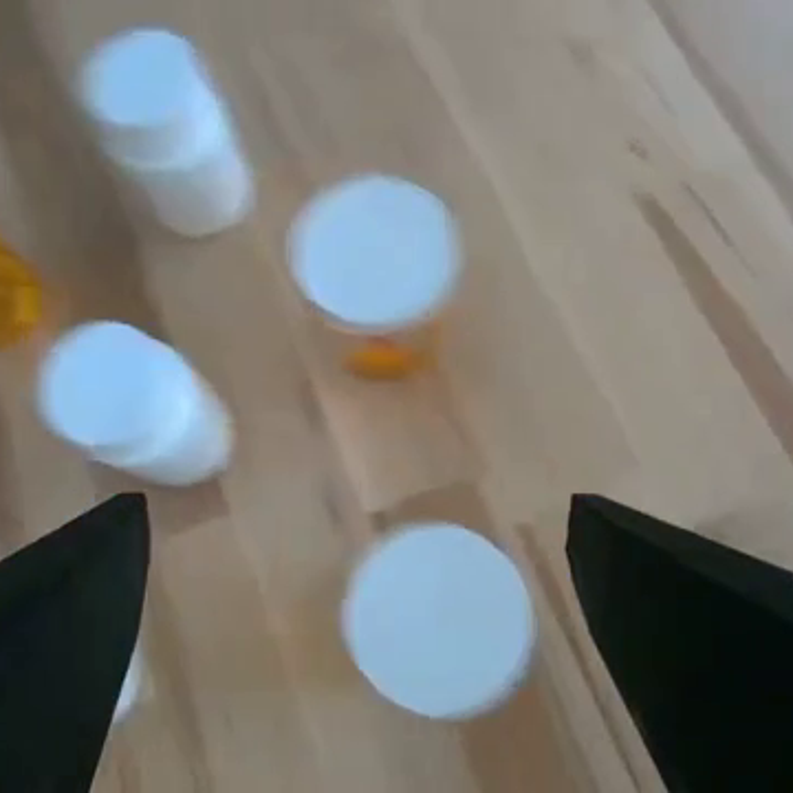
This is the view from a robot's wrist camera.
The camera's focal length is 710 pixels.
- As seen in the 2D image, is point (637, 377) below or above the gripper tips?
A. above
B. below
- A.
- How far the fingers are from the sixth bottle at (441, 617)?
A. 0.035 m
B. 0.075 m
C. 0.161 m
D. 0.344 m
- B.
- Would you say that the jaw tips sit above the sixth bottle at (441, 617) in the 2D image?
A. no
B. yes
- B.
